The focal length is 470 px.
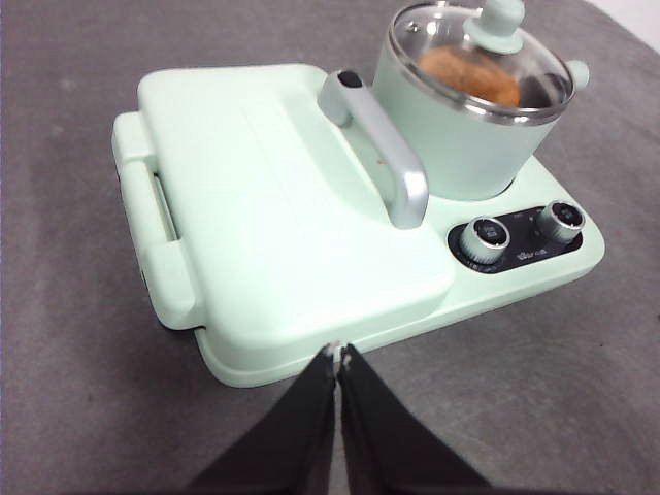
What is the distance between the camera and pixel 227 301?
0.859 feet

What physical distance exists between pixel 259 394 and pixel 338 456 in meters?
0.067

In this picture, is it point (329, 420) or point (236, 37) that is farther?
point (236, 37)

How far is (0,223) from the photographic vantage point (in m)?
0.357

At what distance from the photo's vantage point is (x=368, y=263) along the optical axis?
296 mm

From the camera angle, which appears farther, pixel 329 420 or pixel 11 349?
pixel 11 349

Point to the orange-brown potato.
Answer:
[466,72]

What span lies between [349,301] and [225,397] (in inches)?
4.47

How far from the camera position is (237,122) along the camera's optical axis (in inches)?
14.02

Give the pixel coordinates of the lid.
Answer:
(536, 77)

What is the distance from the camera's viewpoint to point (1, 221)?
358 mm

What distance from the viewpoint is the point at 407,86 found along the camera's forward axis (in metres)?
0.352

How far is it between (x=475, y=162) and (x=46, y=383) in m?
0.336

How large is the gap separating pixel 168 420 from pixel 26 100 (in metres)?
0.344

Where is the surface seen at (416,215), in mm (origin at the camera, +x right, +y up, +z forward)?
(52, 22, 309)

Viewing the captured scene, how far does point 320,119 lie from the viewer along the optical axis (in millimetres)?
382

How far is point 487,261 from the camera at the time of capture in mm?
353

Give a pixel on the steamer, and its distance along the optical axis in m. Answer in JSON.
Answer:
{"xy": [443, 139], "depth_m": 0.356}

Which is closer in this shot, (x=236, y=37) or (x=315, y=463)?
(x=315, y=463)

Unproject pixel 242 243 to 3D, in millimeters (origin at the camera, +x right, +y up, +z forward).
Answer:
(-58, 3, 287)
